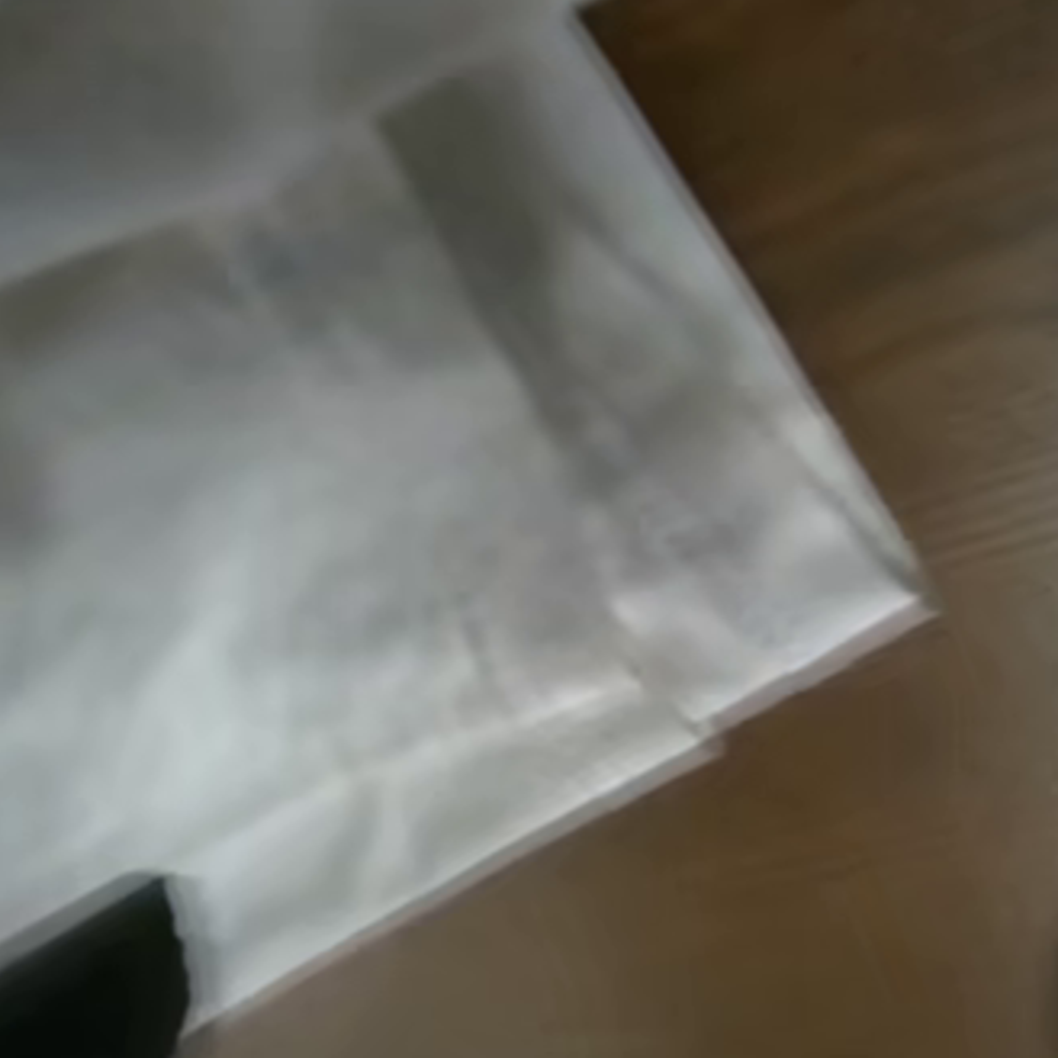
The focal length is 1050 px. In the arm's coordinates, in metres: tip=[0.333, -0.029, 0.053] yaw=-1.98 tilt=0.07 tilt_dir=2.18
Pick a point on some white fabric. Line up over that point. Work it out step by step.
White fabric: pixel (300, 541)
Going straight down, the gripper lands at: (649, 580)
Error right in the picture: about -0.051 m
Error up in the picture: about 0.005 m
Picture right, in the arm's axes = (cos(yaw), sin(yaw)) = (cos(-1.98), sin(-1.98)) = (-0.398, -0.917)
Picture up, in the arm's axes = (-sin(yaw), cos(yaw)) = (0.917, -0.398)
Move = error right * picture right + error up * picture up = -0.051 * (-0.398, -0.917) + 0.005 * (0.917, -0.398) = (0.025, 0.045) m
New position = tip + move = (0.333, -0.029) + (0.025, 0.045) = (0.358, 0.016) m
Length of the move = sqrt(0.025^2 + 0.045^2) = 0.051 m
Lined up to begin with (within 0.02 m)? 0.051 >= 0.02, so no
